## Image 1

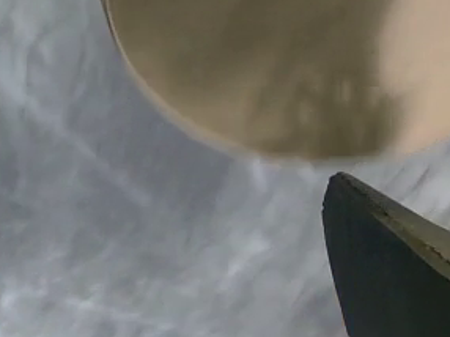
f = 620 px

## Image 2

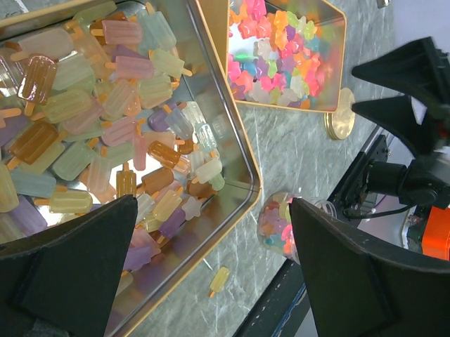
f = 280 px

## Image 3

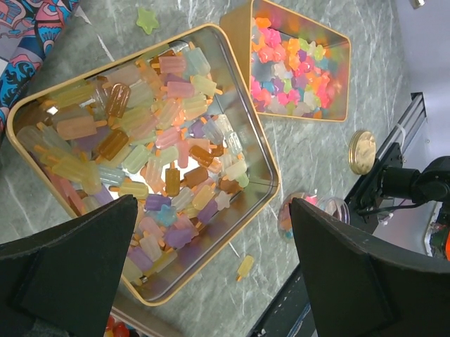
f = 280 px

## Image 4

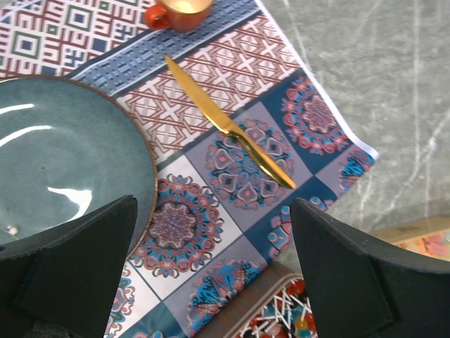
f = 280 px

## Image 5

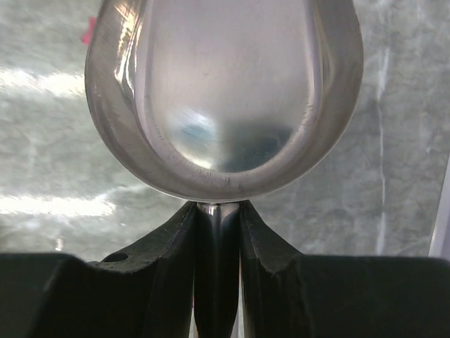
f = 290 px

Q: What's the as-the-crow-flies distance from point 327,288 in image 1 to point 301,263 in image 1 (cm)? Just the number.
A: 2
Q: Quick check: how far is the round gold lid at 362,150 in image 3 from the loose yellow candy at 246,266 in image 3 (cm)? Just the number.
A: 31
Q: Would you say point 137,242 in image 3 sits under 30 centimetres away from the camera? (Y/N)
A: Y
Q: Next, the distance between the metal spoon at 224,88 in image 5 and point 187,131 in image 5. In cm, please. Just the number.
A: 3
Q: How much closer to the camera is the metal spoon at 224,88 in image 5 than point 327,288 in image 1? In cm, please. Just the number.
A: 11
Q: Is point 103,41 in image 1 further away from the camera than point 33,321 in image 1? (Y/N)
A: N
